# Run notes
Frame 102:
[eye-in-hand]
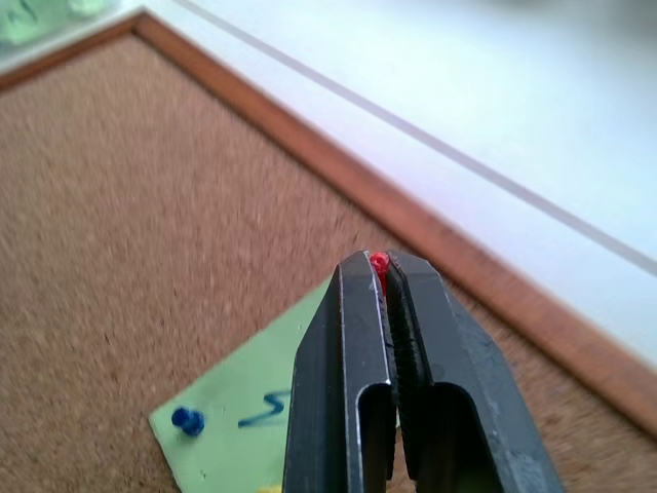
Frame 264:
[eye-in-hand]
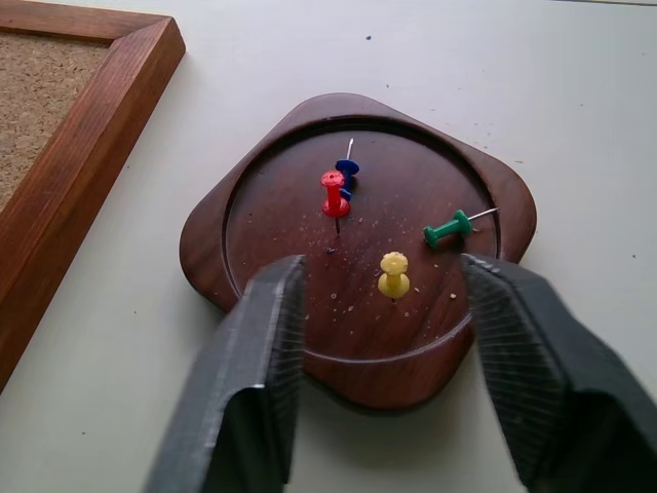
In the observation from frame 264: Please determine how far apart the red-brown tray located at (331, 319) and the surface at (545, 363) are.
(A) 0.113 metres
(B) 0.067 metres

B

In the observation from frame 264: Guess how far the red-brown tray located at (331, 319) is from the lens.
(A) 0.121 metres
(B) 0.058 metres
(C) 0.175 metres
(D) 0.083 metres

A

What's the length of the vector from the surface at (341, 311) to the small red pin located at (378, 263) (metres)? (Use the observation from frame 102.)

0.020 metres

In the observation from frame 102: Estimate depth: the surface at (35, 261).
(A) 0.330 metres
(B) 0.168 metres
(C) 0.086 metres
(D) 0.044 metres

B

